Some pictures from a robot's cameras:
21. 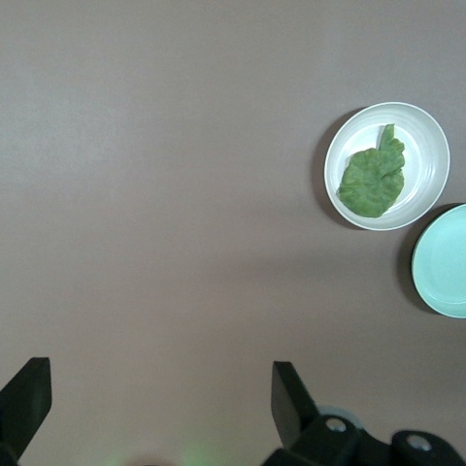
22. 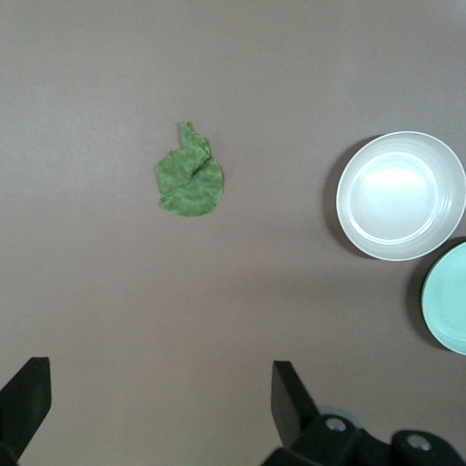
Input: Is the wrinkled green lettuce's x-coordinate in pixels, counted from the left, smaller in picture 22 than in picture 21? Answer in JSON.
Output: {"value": "yes"}
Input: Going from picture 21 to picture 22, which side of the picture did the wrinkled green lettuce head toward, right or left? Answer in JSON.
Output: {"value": "left"}
